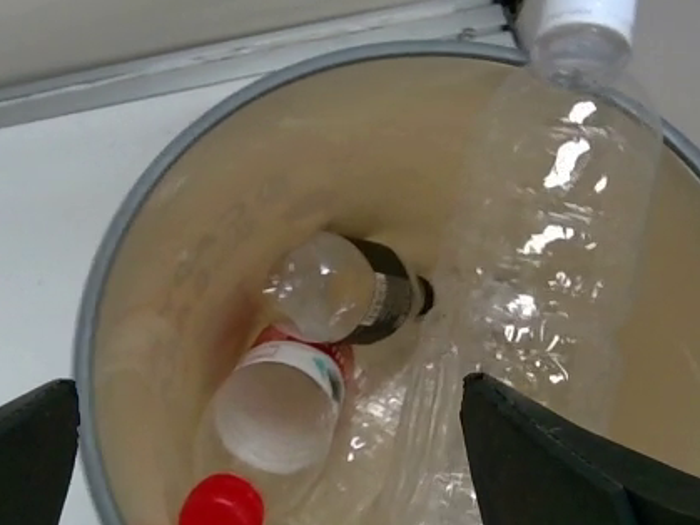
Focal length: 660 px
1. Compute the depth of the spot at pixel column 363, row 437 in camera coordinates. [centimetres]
43.6
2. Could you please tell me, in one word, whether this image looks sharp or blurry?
Blurry
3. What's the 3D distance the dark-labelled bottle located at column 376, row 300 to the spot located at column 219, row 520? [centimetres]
15.2
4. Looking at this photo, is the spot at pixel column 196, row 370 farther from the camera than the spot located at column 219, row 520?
yes
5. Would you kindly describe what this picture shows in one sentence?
A view down into a round, tan-coloured bin holding several empty-looking bottles and a pale cup-like item, with dark gripper fingers at the lower edges.
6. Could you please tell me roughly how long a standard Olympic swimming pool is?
50 metres
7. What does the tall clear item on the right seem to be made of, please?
It seems to be made of transparent plastic.
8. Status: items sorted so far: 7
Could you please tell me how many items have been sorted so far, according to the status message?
7 items
